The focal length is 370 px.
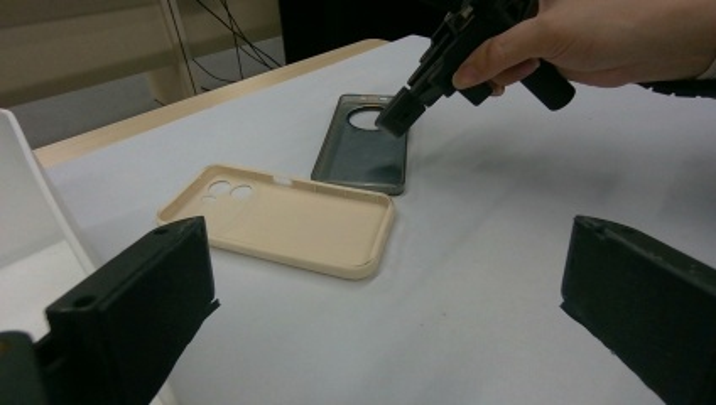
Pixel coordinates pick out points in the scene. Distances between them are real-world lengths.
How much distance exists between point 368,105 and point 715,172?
33.6 cm

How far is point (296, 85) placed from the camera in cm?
48.6

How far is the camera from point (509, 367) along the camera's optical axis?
0.194 meters

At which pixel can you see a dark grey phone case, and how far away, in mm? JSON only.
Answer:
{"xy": [362, 156], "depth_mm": 349}

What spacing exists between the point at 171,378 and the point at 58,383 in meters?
0.158

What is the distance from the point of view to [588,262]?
83 mm

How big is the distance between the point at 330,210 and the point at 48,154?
0.348 metres

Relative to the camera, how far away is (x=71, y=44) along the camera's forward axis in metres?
1.315

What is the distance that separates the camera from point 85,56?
1357 mm

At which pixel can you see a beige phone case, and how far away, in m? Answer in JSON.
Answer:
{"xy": [282, 220], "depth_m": 0.281}

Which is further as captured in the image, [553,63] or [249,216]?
[249,216]

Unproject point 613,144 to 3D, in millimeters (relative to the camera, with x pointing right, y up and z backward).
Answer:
(262, 60, -372)

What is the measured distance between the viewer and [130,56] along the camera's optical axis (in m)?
1.453

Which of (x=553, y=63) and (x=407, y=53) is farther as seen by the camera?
(x=407, y=53)

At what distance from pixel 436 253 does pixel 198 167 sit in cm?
23.0

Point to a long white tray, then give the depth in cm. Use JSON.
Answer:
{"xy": [26, 194], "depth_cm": 23.3}

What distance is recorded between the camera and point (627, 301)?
0.243 ft

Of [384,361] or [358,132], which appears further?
[358,132]

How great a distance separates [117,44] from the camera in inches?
55.32

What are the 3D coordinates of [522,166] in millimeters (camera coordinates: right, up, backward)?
(155, 34, -343)
